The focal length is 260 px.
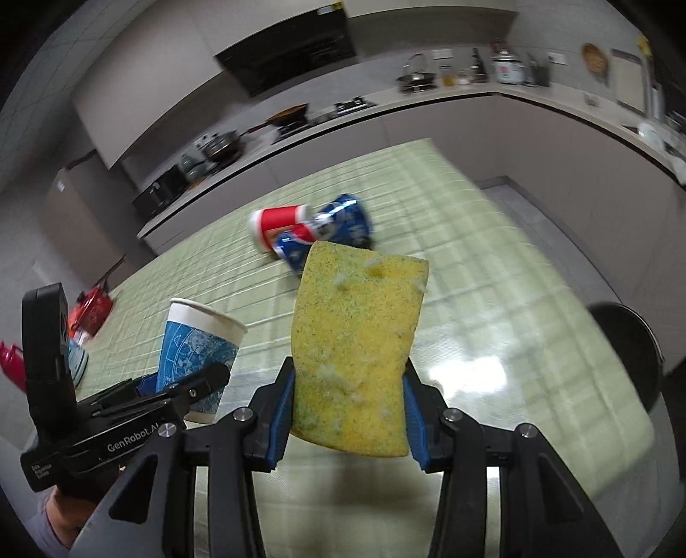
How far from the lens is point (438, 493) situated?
4.93 inches

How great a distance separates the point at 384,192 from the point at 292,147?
53.80 inches

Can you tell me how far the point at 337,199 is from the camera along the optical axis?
0.962 ft

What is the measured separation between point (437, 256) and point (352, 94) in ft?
6.770

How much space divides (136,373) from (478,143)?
2.091m

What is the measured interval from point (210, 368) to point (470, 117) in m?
1.927

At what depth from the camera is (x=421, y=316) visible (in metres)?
0.225

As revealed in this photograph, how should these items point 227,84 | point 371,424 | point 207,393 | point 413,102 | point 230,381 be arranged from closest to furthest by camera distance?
point 371,424, point 207,393, point 230,381, point 413,102, point 227,84

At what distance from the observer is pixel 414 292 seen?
117 mm

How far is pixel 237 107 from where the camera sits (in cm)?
160.5

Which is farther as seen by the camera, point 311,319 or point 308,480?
point 308,480

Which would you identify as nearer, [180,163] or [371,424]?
[371,424]

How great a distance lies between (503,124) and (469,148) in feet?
1.113

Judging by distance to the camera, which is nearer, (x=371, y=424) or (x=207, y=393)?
(x=371, y=424)

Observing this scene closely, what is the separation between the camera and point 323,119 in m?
1.457

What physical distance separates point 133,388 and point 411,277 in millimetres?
224

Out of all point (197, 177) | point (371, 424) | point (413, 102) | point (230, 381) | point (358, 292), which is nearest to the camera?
point (371, 424)

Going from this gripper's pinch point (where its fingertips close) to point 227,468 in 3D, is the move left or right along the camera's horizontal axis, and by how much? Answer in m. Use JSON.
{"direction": "left", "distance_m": 0.030}

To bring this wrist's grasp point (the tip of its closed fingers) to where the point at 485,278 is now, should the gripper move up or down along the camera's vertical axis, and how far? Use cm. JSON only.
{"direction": "up", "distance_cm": 5.3}

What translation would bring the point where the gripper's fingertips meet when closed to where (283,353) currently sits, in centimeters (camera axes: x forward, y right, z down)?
(12.4, -6.0, 2.2)

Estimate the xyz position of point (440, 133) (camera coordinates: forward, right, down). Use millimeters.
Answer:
(1409, 645, -1064)

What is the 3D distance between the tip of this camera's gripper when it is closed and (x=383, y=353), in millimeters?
28

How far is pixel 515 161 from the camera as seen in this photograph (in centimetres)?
138.7

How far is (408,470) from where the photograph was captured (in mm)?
144

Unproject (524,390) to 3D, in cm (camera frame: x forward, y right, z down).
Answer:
(14.7, 13.0, 6.8)

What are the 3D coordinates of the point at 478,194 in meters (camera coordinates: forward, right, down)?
(0.308, 0.186, -0.139)

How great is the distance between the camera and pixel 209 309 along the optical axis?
0.164m
